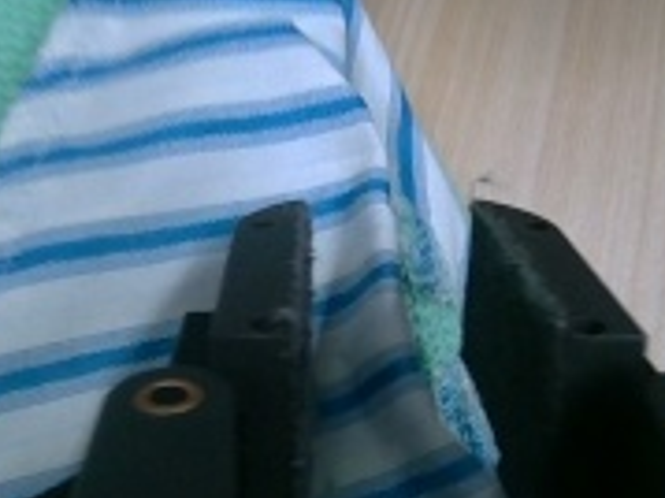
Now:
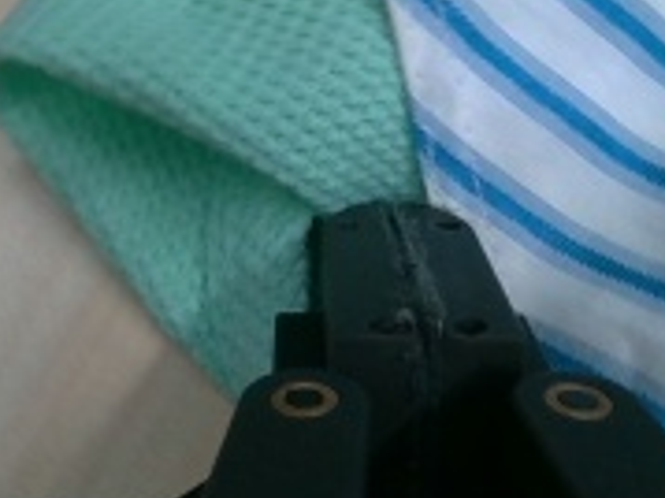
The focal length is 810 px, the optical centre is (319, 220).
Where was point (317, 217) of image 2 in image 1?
moved
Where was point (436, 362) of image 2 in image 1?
moved
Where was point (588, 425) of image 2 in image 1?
on the gripper
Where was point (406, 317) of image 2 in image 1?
on the gripper
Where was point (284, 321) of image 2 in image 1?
on the gripper
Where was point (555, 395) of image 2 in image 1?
on the gripper
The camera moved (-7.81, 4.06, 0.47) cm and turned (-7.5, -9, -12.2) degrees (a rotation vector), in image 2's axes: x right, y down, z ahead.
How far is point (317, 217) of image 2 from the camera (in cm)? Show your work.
In image 1: it moved, so can't triangulate
Depth ≈ 9.2 cm
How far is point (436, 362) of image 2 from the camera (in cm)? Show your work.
In image 1: it moved, so can't triangulate
Depth ≈ 7.6 cm
